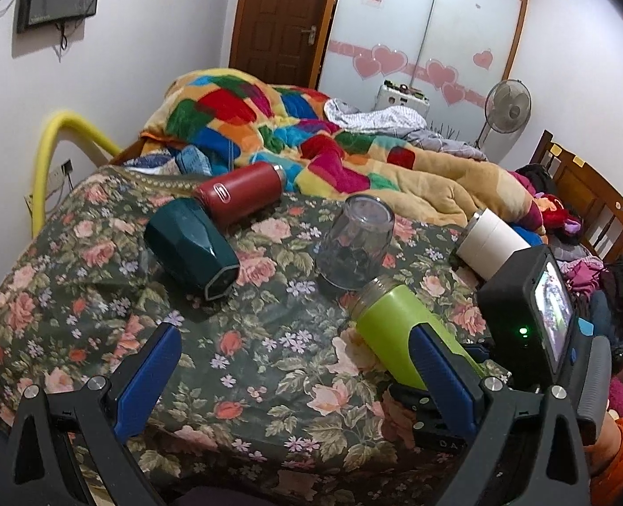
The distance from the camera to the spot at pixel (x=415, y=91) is 1.59 m.
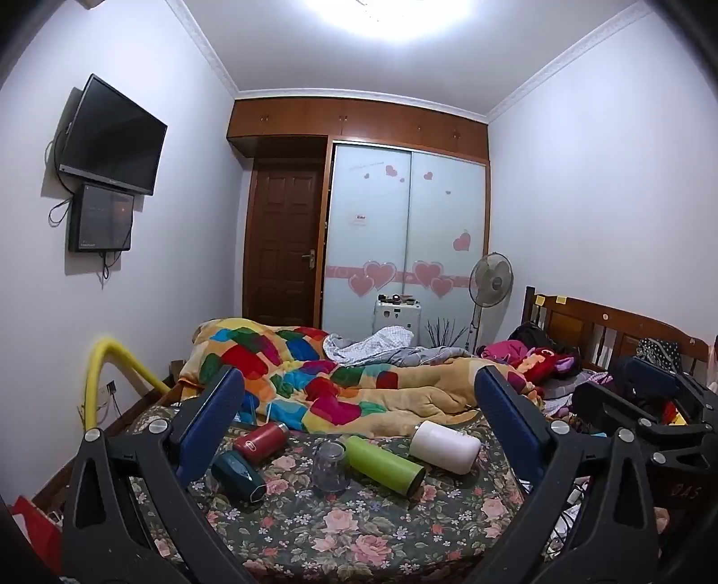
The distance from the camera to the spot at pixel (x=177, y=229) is 1.61 m.
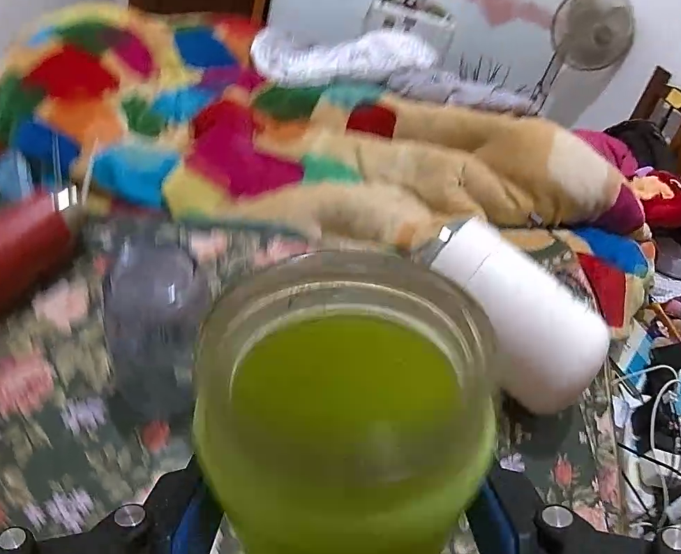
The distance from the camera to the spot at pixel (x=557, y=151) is 0.61 m.
